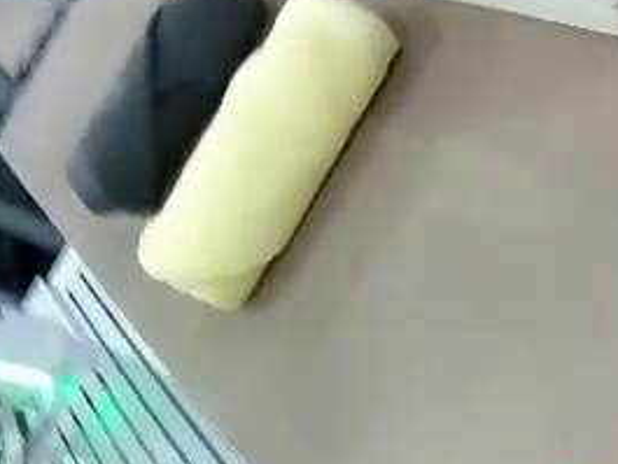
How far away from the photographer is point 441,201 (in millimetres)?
472

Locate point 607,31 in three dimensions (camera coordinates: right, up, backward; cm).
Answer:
(15.7, 10.7, -42.0)

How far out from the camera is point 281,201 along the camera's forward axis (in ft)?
1.711

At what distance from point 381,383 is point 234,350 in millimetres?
133

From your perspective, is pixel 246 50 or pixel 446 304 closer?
pixel 446 304

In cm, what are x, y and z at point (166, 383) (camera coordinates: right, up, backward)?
(-14.9, -15.7, -86.3)

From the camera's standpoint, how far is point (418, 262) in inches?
18.32

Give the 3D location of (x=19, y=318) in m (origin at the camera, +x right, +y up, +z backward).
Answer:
(-0.365, -0.106, -1.021)

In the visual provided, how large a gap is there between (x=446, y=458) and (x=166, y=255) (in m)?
0.221

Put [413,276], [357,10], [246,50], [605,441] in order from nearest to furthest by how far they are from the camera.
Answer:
[605,441] → [413,276] → [357,10] → [246,50]

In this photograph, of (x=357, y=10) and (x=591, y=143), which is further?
(x=357, y=10)

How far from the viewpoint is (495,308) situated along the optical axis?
416 mm

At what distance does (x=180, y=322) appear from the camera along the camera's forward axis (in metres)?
0.606

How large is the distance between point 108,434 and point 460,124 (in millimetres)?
590

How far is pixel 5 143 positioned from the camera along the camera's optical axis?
1055 millimetres

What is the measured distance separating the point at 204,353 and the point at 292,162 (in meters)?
0.150

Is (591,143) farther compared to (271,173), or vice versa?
(271,173)

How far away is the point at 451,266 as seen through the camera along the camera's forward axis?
0.448 metres

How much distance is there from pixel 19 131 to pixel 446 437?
0.797 metres

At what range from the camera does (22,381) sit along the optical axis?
982 mm

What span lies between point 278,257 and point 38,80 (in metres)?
0.635

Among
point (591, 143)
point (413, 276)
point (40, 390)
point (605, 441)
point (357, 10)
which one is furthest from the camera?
point (40, 390)

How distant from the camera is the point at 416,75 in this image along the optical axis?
0.528 metres
